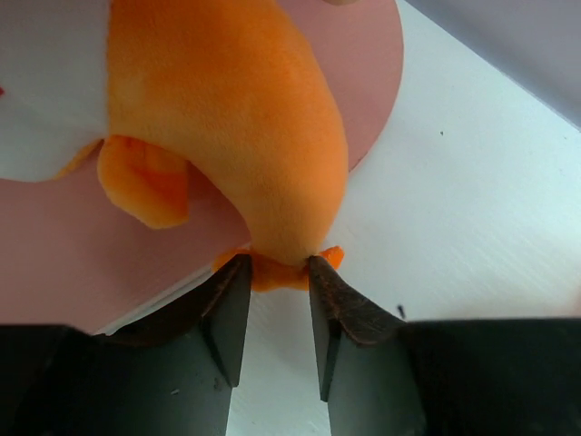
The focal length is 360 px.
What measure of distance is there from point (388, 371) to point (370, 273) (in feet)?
0.445

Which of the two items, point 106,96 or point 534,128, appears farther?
point 534,128

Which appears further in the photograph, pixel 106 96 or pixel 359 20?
pixel 359 20

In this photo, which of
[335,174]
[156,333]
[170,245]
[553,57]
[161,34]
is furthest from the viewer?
[553,57]

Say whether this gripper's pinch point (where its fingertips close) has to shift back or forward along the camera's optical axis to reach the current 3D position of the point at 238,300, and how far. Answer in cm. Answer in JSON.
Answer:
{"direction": "back", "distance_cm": 1.9}

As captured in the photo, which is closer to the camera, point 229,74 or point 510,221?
point 229,74

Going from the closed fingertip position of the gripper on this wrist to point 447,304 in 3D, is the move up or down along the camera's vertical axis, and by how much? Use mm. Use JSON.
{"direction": "down", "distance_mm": 25}

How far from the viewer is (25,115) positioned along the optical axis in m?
0.103

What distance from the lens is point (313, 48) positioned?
17.0 centimetres

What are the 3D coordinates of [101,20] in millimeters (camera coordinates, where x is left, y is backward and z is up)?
(48, -87, 50)

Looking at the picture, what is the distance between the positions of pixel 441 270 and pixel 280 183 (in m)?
0.109

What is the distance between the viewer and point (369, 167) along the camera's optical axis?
188 millimetres

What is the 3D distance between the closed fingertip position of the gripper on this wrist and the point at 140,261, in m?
0.063

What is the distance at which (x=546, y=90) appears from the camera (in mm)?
188

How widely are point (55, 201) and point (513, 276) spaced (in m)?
0.224

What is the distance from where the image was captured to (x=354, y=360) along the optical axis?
0.189 feet

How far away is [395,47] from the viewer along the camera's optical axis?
169 mm

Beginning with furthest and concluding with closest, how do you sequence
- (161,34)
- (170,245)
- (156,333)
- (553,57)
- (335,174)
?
(553,57), (170,245), (335,174), (161,34), (156,333)

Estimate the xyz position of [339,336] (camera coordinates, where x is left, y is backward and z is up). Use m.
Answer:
(-0.010, -0.074, -0.024)

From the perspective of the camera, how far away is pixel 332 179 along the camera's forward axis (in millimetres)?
123

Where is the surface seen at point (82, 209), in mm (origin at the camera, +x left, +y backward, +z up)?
(97, -162, 6)

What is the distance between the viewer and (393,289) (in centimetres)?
17.9

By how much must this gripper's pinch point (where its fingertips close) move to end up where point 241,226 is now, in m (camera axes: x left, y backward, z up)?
(0.017, -0.009, 0.015)

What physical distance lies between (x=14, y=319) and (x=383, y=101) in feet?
0.634

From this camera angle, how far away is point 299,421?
0.172 meters

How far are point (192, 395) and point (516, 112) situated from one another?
8.13 inches

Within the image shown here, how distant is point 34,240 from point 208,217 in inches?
3.18
